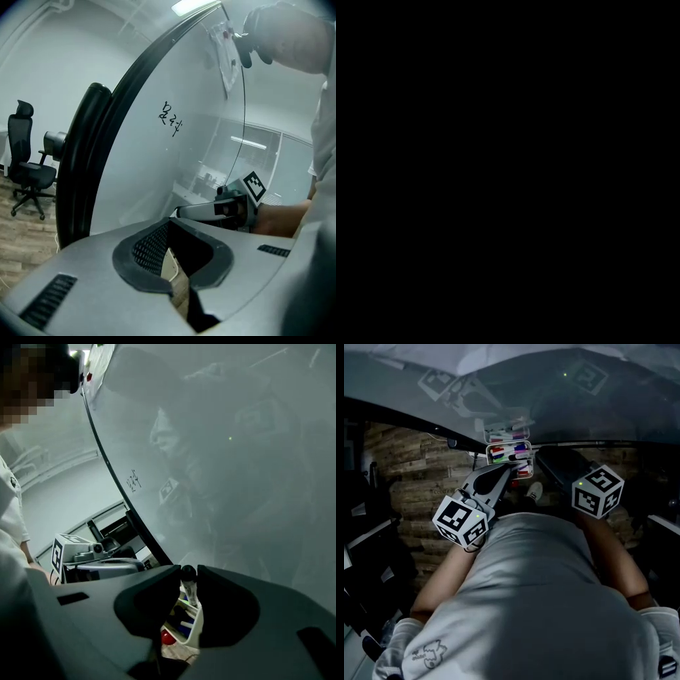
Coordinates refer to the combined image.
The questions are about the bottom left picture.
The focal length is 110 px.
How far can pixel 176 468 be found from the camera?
9.8 cm

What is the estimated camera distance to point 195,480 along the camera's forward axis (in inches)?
3.48

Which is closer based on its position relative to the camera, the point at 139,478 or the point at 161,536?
the point at 139,478

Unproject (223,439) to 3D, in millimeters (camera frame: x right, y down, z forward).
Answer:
(34, -48, 56)

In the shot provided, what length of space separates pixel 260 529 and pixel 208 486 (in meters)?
0.055

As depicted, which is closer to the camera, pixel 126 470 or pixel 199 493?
pixel 199 493

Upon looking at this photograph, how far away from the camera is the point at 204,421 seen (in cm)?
5.8

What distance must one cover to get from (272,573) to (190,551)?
112mm

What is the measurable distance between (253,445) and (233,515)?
2.09 inches

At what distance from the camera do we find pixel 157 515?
16.8cm

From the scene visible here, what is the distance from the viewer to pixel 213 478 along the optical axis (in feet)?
0.246

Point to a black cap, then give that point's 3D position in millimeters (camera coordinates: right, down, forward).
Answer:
(189, 576), at (19, 64, 96)

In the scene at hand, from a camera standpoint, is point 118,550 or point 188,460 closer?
point 188,460

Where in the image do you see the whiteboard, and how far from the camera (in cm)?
[270, 462], 4.1 cm

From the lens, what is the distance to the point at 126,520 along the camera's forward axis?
2.347m

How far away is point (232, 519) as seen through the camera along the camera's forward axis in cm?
7.9

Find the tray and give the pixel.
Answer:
[178,635]

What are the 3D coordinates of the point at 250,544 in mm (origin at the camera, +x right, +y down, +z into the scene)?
(72, 30, 75)

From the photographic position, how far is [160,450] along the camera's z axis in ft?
0.331

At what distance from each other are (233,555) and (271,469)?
93mm
